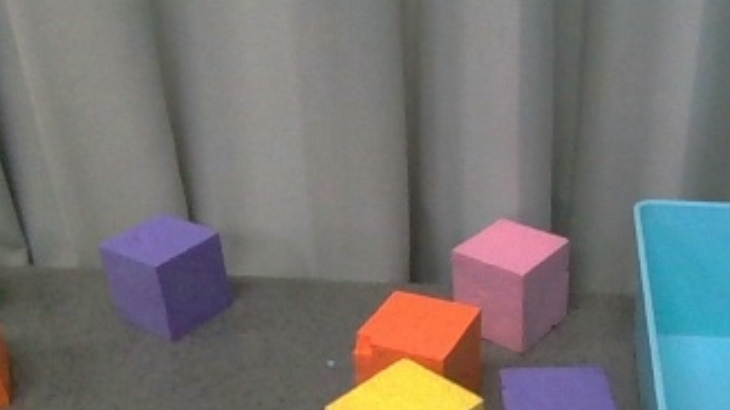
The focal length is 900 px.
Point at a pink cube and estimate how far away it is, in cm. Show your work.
Location: (511, 267)
Edge pixels: (507, 348), (512, 222)
Size in the image = √((512 - 507)² + (348 - 222)²) = 126 px
Physical size ≈ 9.0 cm
Depth = focal length × physical size / size in the image = 900 × 9.0 / 126 = 64.3 cm
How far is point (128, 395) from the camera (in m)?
0.58
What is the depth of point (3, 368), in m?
0.58
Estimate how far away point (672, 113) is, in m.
0.64
